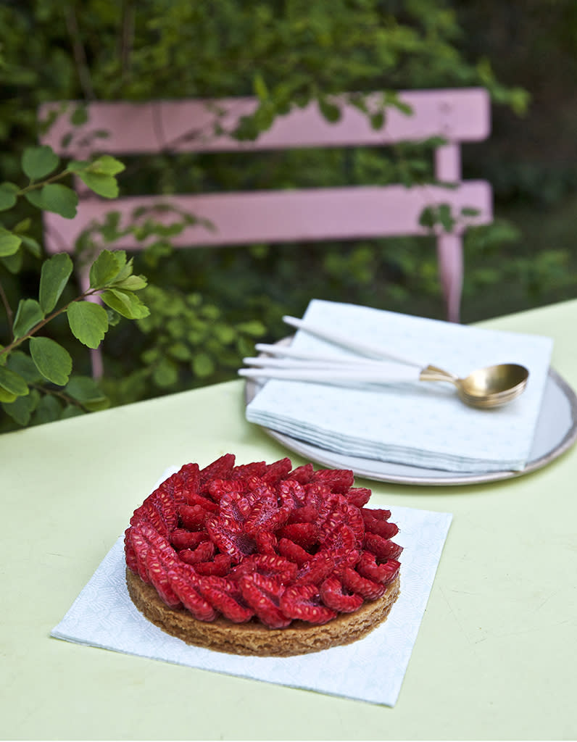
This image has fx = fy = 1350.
| the white paper napkin near <304, 671> z-depth | 0.589 meters. |
| depth to the gold spoon near <467, 388> | 0.781 meters. |
| the dotted pattern napkin near <409, 403> depth estimate | 0.780 meters. |
| est. distance the gold spoon near <467, 388> to the point at <546, 621> | 0.195 meters. |
| camera-to-tart crust near <255, 630> distance | 0.595 meters. |
| the point at <255, 617> distance to camera | 0.600 meters. |
| farthest of the point at <268, 629> and the point at <396, 489> | The point at <396, 489>. |
